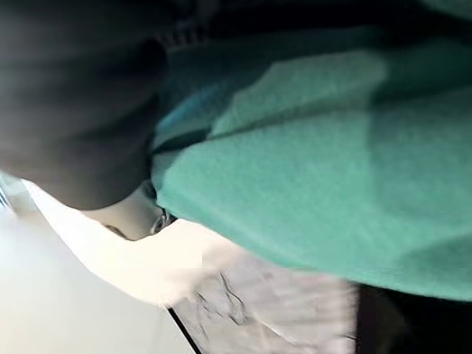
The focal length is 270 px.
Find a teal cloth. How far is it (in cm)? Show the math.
Location: (362, 164)
Opposite edges: (336, 52), (336, 274)
Span in the image = 274 - 52 = 222 px
Actual span: about 6.7 cm
Distance from the camera = focal length * actual span / span in the image = 270 * 6.7 / 222 = 8.1 cm
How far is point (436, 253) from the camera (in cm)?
7.1
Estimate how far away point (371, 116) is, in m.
0.074
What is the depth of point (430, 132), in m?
0.062
